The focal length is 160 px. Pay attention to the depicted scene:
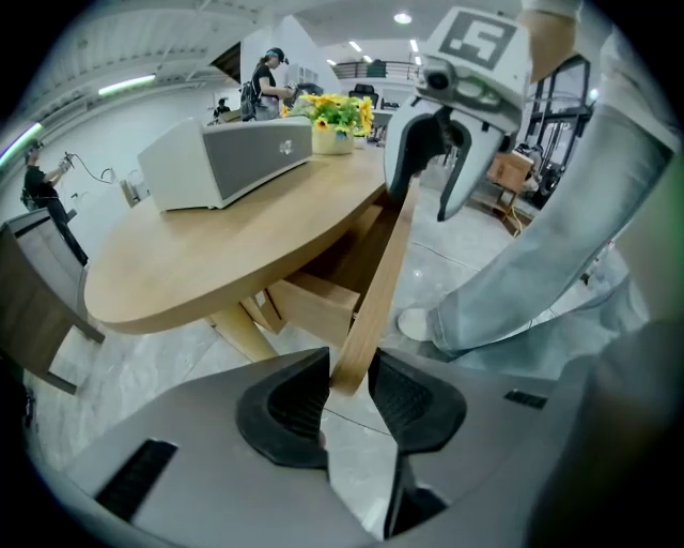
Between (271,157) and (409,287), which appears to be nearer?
(271,157)

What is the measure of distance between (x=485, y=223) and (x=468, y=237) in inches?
22.35

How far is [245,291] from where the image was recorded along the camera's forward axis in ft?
0.24

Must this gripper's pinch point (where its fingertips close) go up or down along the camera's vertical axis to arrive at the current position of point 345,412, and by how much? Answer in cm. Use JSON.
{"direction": "down", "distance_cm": 33.1}

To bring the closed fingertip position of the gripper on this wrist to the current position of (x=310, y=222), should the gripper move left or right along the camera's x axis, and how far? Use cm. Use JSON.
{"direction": "left", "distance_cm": 3.2}

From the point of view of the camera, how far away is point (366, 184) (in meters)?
0.18

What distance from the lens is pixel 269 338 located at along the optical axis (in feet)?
1.56

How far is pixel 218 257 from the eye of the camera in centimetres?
7.8

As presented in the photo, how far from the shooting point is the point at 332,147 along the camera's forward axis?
339mm

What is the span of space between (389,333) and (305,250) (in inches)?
20.34

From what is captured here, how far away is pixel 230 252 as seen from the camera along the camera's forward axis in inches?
3.20

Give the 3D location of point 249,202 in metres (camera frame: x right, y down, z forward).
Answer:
(-0.089, -0.063, 0.129)

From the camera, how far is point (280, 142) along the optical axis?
0.17 meters

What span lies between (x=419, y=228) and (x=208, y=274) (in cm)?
114.1

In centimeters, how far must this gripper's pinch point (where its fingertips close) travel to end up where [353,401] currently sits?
40.7

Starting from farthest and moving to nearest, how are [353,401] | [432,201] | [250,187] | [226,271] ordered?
[432,201]
[353,401]
[250,187]
[226,271]

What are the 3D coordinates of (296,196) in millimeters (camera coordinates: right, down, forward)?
(-46, -70, 139)

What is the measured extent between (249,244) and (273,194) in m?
0.09

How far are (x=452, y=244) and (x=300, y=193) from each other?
1060mm

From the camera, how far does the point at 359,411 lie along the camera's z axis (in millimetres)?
357

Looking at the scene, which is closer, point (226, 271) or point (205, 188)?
point (226, 271)

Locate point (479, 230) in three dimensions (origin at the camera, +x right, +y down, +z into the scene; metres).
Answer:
(1.119, -0.342, 1.100)

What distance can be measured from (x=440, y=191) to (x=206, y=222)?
2319 mm

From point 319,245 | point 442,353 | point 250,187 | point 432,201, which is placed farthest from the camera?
point 432,201

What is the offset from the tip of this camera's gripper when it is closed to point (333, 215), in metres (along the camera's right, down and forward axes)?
(-0.017, -0.095, 0.005)

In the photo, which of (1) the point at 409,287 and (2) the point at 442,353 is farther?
(1) the point at 409,287

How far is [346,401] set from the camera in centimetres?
37.3
